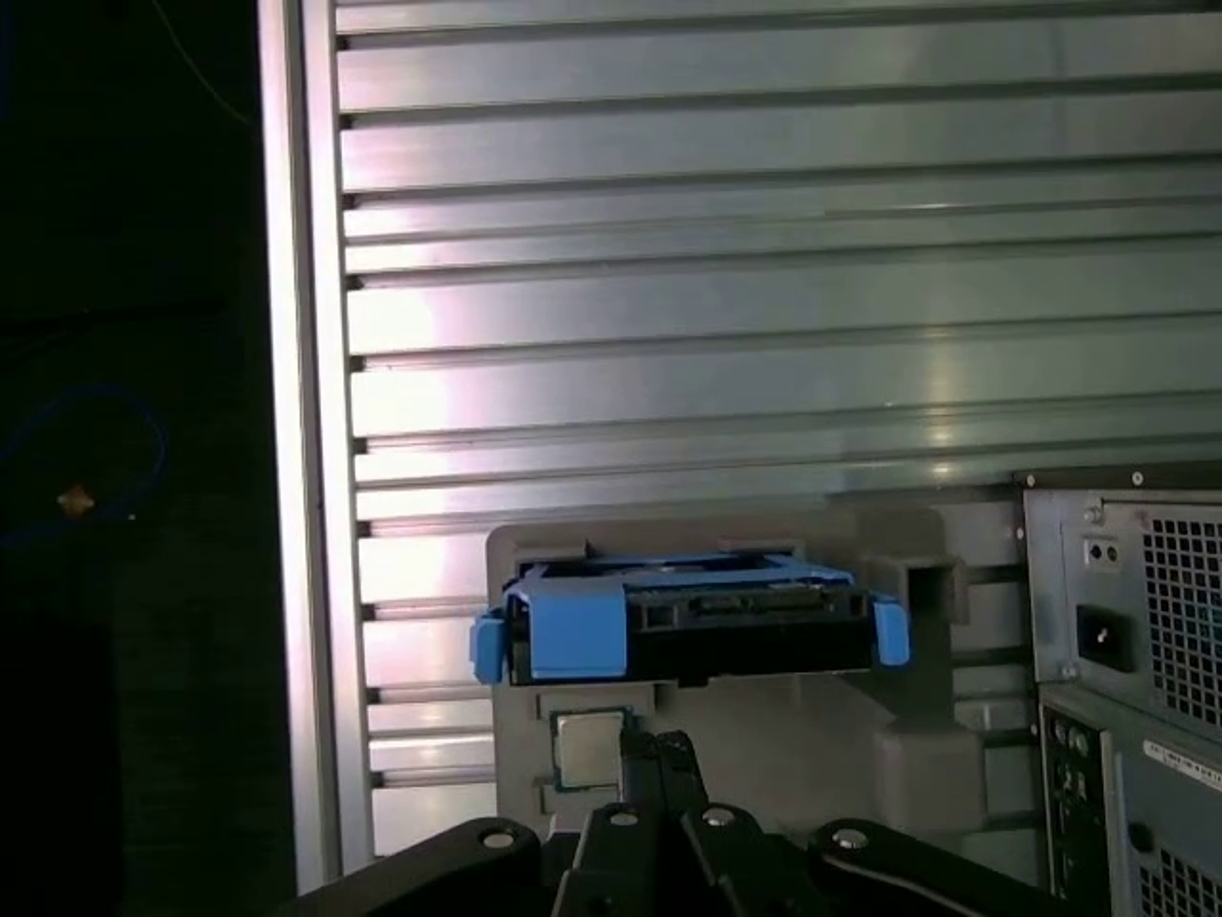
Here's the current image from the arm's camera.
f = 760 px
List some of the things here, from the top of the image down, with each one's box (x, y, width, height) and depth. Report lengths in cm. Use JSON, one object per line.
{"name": "blue hard drive caddy", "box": [470, 552, 441, 134], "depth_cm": 20.7}
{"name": "metal computer case", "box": [1041, 686, 181, 231], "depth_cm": 27.7}

